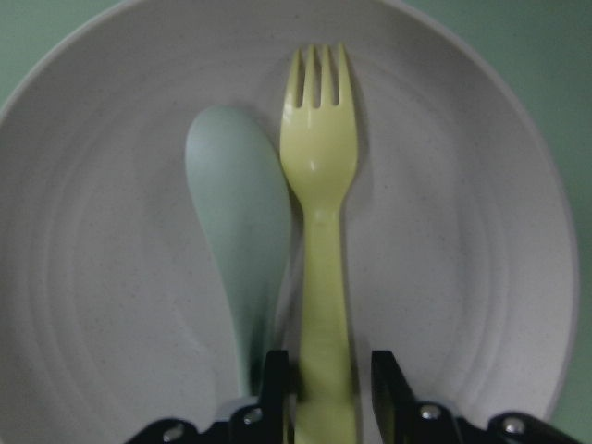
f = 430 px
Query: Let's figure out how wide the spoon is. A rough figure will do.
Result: 0.03 m
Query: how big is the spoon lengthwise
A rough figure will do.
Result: 0.08 m
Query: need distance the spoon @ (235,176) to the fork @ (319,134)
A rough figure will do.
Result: 0.03 m
